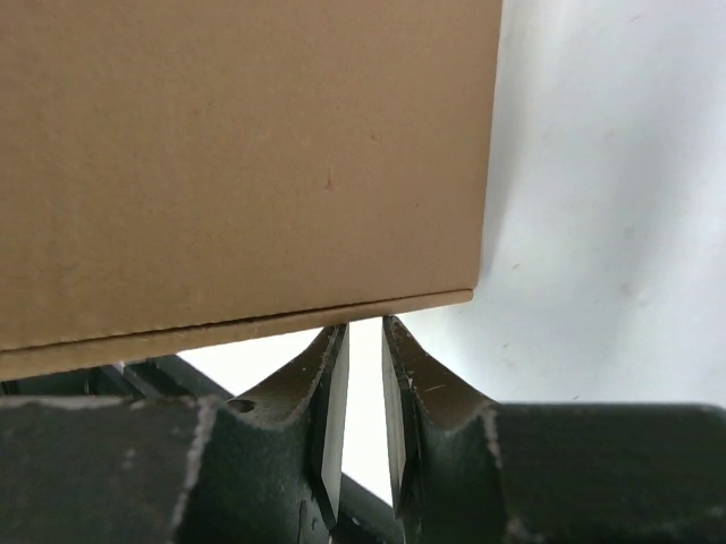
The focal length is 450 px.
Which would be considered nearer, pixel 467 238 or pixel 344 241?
pixel 344 241

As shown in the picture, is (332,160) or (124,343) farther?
(332,160)

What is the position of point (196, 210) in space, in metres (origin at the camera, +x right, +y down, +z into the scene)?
(-0.036, -0.014, 0.093)

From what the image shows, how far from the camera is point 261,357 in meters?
0.28

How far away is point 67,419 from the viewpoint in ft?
0.11

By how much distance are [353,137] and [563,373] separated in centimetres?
12.1

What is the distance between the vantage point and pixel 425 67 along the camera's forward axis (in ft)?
0.45

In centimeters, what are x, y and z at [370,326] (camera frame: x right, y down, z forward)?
(0.1, 2.6, 22.8)

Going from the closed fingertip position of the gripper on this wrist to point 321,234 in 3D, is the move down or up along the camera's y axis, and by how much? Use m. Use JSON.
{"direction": "up", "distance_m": 0.028}

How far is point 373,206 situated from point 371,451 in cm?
15.2

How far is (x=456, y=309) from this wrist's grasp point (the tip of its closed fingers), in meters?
0.06

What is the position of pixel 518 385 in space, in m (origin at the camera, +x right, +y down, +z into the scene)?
(0.062, 0.046, 0.183)

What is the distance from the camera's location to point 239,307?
105mm

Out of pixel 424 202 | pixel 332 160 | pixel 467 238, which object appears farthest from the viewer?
pixel 467 238

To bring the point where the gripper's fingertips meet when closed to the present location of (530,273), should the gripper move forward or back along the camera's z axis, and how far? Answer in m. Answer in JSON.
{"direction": "forward", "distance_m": 0.028}

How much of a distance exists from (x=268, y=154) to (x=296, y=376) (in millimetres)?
51

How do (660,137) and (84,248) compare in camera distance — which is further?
(660,137)

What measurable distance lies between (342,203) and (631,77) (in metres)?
0.12

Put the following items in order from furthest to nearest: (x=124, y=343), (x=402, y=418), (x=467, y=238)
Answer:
(x=467, y=238) > (x=124, y=343) > (x=402, y=418)

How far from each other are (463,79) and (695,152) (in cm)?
8.0

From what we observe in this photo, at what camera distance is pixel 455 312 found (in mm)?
199

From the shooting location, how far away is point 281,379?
0.09 meters

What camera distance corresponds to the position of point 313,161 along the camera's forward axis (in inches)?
4.40

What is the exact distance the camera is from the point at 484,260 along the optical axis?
189mm

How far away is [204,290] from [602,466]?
0.09 m

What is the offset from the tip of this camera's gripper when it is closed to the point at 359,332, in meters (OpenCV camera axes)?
(-0.004, 0.013, 0.084)

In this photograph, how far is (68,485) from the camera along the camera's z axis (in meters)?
0.03
